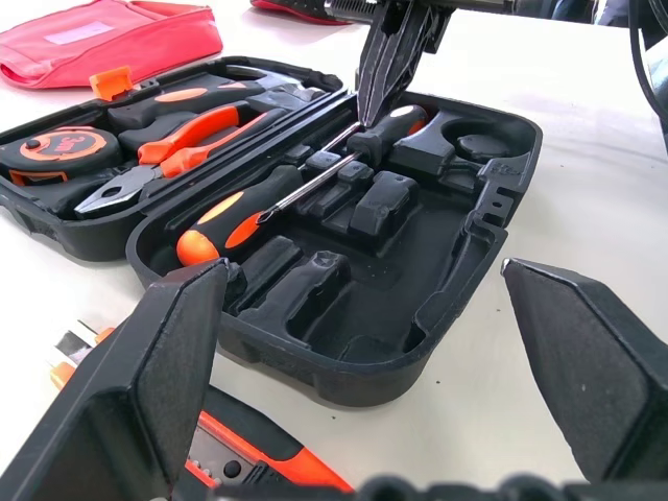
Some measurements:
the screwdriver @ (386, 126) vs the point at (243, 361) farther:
screwdriver @ (386, 126)
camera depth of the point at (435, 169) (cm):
24.4
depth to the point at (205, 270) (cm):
9.1
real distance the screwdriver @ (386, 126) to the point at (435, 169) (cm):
4.6
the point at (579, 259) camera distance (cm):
21.3
